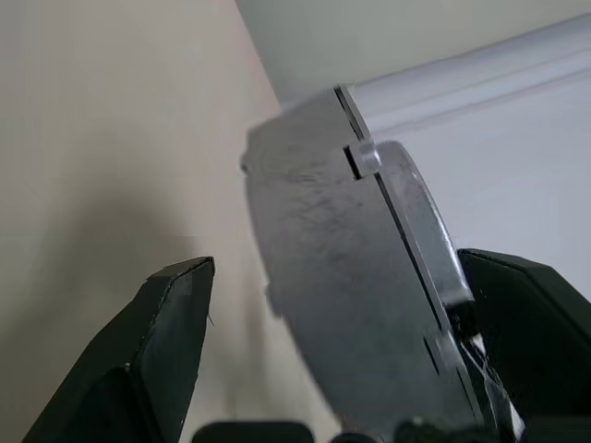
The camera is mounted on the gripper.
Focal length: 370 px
Distance of the point at <180, 400> from camera < 1.2 in?
no
I'm wondering how far the point at <180, 400> is from the point at <356, 411>. Answer in inches. Use a full sentence.
The actual distance between the point at <356, 411> and the point at <180, 400> is close to 2 in.
Estimate the distance between the camera and the point at <406, 282>. Answer in inches. Use a full sentence.
From where the picture was taken, the point at <406, 282> is about 3 in away.
What's the spatial distance between the point at <562, 37> and the point at <25, 231> in inches? Use a full sentence.
The point at <562, 37> and the point at <25, 231> are 45 in apart.
What's the distance from my viewpoint to the point at <442, 245> in inches? Use a full sentence.
Seen from the camera, the point at <442, 245> lies at a depth of 4 in.
Need to know if the point at <562, 37> is further from the camera than the point at <356, 411>.
yes
Report the depth value at the point at <483, 349>. Answer in inches. Use a full sentence.
The point at <483, 349> sits 4 in from the camera.
How long would a straight line from the point at <483, 349> to the point at <442, 245> be in inches? Use a full sentence.
In the real scene, the point at <483, 349> and the point at <442, 245> are separated by 1 in, point to point.
